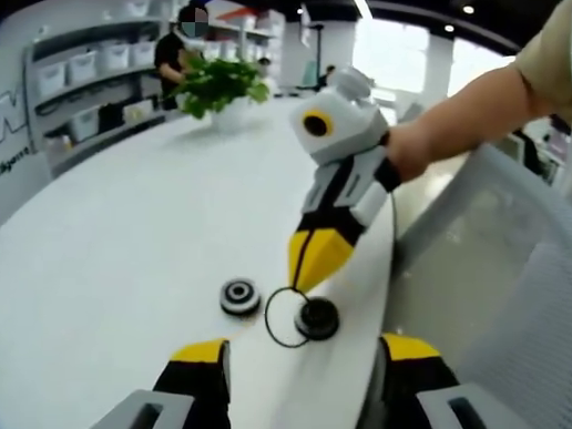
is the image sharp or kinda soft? Soft and a bit blurry
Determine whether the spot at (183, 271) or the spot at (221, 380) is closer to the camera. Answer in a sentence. Of the spot at (183, 271) and the spot at (221, 380), the shallower in depth is the spot at (221, 380).
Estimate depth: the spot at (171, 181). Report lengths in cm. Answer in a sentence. The camera is separated from the spot at (171, 181) by 48.8 cm.
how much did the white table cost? Can't tell the table's price from a photo.
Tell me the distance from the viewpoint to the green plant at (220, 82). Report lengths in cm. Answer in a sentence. The z-distance from the camera to the green plant at (220, 82) is 67.6 cm.
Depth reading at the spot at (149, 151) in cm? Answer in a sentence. The depth of the spot at (149, 151) is 71.2 cm.
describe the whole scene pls A hand-held gripper with yellow tips is over a white table, near two small round dark parts and a thin black loop. A leafy plant sits further back, with shelves of white bins and a person in dark clothing behind it. Grey mesh chair backs are on the right, and bright windows are in the background.
